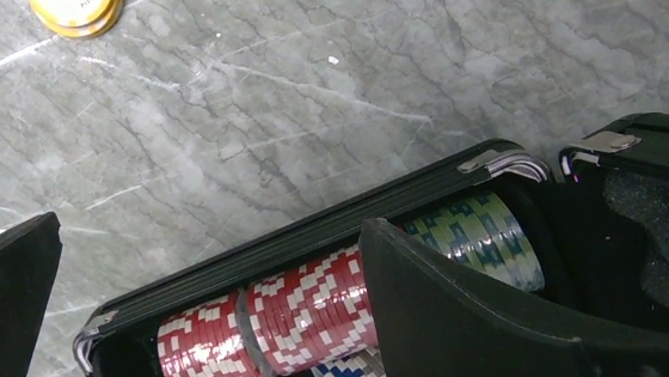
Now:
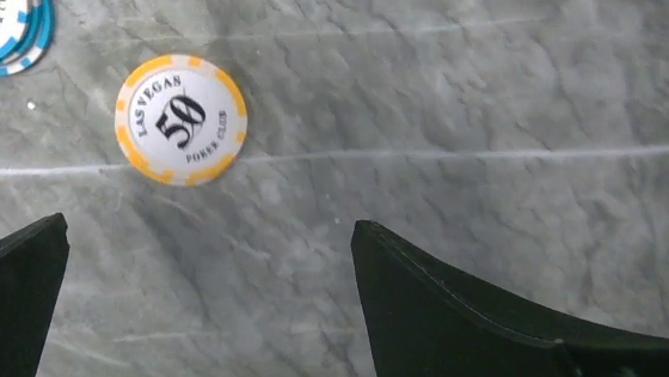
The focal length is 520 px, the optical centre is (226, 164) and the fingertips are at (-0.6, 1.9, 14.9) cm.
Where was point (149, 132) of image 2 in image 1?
out of view
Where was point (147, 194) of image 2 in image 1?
[73, 58]
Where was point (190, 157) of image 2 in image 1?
[83, 3]
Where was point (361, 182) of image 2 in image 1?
out of view
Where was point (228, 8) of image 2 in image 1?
out of view
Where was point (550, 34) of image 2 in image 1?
out of view
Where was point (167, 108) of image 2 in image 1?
out of view
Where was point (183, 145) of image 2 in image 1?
out of view
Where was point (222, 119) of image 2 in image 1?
out of view
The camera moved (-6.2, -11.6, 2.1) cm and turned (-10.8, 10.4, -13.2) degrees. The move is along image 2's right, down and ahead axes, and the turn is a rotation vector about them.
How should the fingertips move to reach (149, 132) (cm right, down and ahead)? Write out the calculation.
In image 1: out of view, so can't triangulate
Depth by eye ≈ 15.9 cm
Right of the camera = (x - centre x) * depth / focal length = (149 - 226) * 15.9 / 520 = -2.4 cm
Down from the camera = (y - centre y) * depth / focal length = (132 - 164) * 15.9 / 520 = -1.0 cm
Offset = (right, down, depth) - fingertips = (-2.4, -1.0, 15.9) - (-0.6, 1.9, 14.9) = (-1.8, -2.9, 1.0) cm
Between the fingers? no
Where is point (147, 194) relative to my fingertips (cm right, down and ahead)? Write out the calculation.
In image 1: (73, 58)
Lens distortion: small
Without the rotation = (73, 58) rotated by (10.8, -10.4, 13.2) degrees = (-5, -111)
Shift in y = -111 - 194 = -305 px
Pixels from centre = -111 - 164 = -275 px
Depth = (focal length * move down - pixels from centre * move ahead) / shift = (520 * (-11.6) - (-275) * 2.1) / (-305) = (-6032 - (-577.5)) / (-305) = -5454.5 / (-305) = 17.9 cm
Right of the camera = (x - centre x) * depth / focal length = (147 - 226) * 17.9 / 520 = -2.7 cm
Down from the camera = (y - centre y) * depth / focal length = (194 - 164) * 17.9 / 520 = 1.0 cm
Offset = (right, down, depth) - fingertips = (-2.7, 1.0, 17.9) - (-0.6, 1.9, 14.9) = (-2.1, -0.9, 3.0) cm
Between the fingers? no
